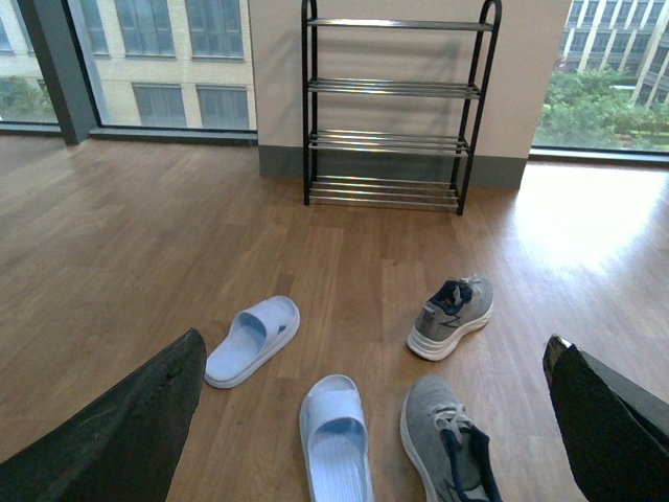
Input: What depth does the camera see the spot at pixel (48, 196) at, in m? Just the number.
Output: 1.387
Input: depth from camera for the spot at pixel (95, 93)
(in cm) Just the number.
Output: 192.7
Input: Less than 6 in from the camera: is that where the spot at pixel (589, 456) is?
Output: yes
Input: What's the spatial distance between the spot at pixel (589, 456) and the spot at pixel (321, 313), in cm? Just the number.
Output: 80.8
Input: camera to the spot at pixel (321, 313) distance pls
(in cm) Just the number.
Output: 88.2
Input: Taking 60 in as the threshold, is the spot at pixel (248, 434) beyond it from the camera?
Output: no
